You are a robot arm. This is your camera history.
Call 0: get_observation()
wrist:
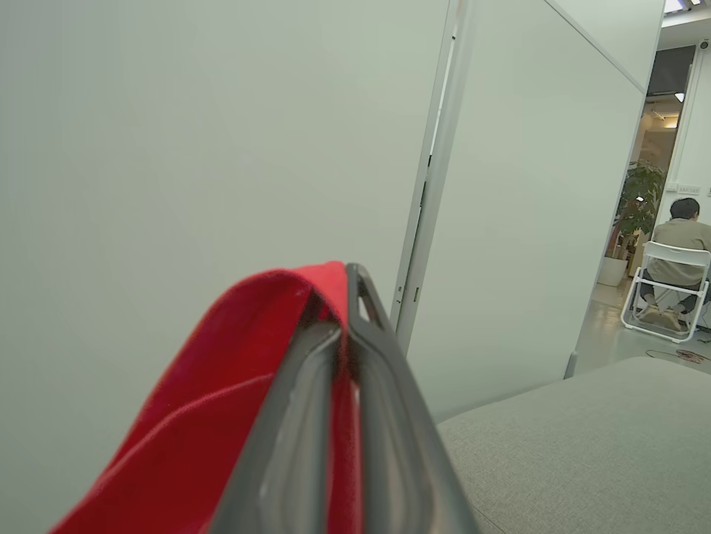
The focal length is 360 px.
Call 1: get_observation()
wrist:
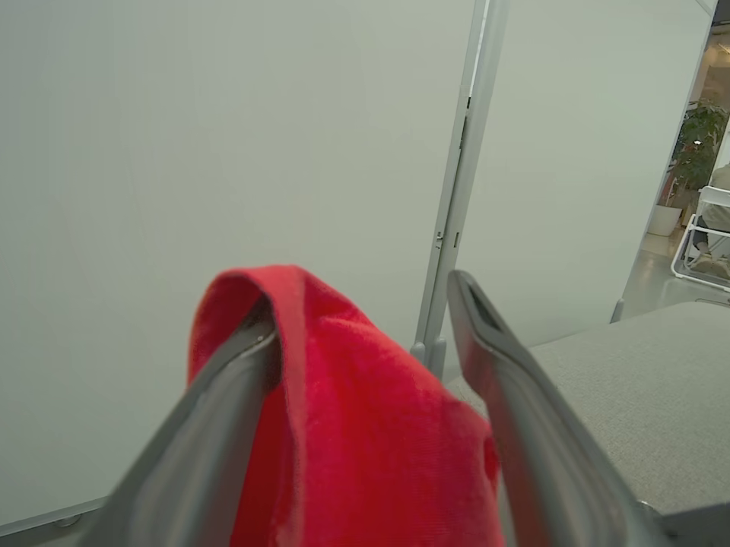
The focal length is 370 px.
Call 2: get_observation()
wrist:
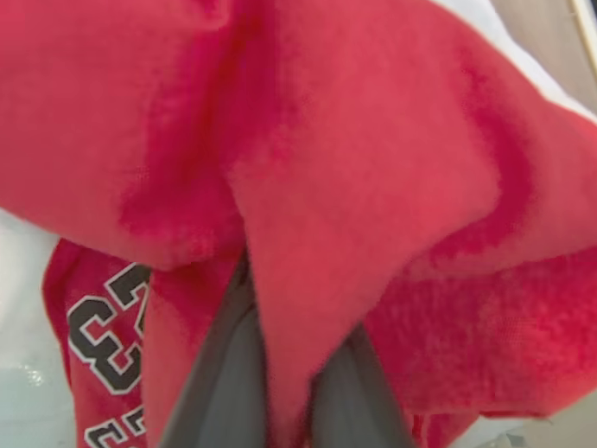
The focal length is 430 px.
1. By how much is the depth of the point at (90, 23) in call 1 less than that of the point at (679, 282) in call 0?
257.9 cm
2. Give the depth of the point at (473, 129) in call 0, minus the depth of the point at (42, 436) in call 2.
67.8 cm
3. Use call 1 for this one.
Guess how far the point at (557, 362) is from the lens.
60.7 cm
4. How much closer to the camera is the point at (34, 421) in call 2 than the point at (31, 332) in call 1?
30.7 cm
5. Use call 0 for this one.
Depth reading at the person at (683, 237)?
293.4 cm
